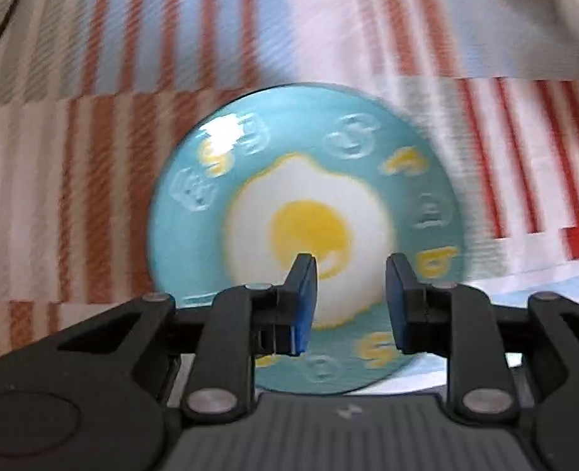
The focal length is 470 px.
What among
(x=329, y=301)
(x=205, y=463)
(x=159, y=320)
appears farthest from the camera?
(x=329, y=301)

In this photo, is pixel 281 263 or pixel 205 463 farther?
pixel 281 263

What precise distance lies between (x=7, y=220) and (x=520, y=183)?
16.46 inches

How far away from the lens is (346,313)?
0.30 metres

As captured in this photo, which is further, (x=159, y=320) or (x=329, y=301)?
(x=329, y=301)

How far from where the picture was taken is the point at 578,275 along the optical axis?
1.141 feet

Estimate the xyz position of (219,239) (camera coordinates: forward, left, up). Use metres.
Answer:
(0.303, 0.045, -0.003)

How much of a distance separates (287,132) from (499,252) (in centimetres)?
19.0

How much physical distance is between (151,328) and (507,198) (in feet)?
1.11

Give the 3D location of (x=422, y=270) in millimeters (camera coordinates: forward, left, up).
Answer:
(307, -88, -25)

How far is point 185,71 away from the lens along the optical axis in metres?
0.35

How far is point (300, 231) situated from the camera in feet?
1.02

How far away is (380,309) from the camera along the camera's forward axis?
1.000 ft

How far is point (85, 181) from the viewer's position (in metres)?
0.33

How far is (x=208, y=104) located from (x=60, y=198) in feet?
0.45

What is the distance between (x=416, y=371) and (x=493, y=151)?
190 millimetres

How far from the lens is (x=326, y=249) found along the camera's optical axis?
0.31 meters

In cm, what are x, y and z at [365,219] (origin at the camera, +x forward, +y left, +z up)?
(31.7, -5.1, 1.1)

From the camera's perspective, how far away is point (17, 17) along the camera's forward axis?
352mm

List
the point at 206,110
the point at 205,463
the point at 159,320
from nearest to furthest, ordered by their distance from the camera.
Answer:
the point at 205,463 < the point at 159,320 < the point at 206,110

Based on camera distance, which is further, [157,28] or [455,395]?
[157,28]

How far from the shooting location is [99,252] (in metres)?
0.33

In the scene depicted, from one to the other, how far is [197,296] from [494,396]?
0.24m
